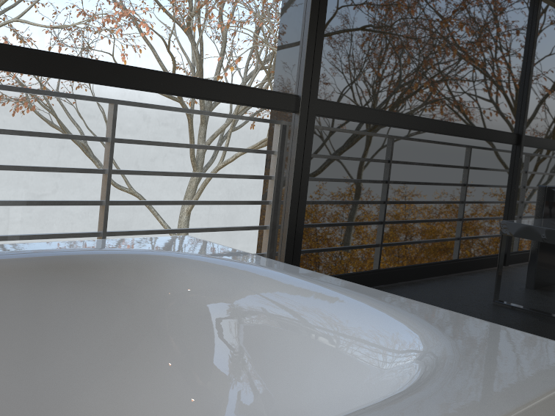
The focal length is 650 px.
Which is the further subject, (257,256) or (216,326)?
(257,256)

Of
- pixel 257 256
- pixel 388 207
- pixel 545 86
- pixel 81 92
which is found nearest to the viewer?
pixel 257 256

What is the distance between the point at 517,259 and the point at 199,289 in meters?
1.44

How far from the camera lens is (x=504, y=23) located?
2.62m

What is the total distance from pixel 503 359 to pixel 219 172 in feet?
12.8

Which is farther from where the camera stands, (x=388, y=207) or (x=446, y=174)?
(x=388, y=207)

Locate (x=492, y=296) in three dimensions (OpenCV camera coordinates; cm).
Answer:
(87, 36, 267)

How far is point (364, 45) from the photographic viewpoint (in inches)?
122

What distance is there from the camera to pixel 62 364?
1.61 meters

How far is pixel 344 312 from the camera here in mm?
1508

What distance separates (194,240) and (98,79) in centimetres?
84

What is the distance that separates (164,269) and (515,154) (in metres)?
1.54

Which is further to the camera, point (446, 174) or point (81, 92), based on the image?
point (81, 92)

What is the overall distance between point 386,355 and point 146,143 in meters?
5.13

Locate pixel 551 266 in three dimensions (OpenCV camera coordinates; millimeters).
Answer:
(1049, 224, 2507)

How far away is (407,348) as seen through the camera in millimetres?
1287

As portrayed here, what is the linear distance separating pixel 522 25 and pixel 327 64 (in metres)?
1.00

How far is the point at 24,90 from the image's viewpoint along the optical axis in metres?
5.31

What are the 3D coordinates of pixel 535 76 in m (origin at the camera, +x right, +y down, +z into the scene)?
(1.01, -0.52, 2.53)

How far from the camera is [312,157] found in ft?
10.9

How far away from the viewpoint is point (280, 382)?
1.57 metres

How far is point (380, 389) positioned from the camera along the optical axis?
4.19ft

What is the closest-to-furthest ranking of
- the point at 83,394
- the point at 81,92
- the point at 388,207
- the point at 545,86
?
the point at 83,394, the point at 545,86, the point at 388,207, the point at 81,92
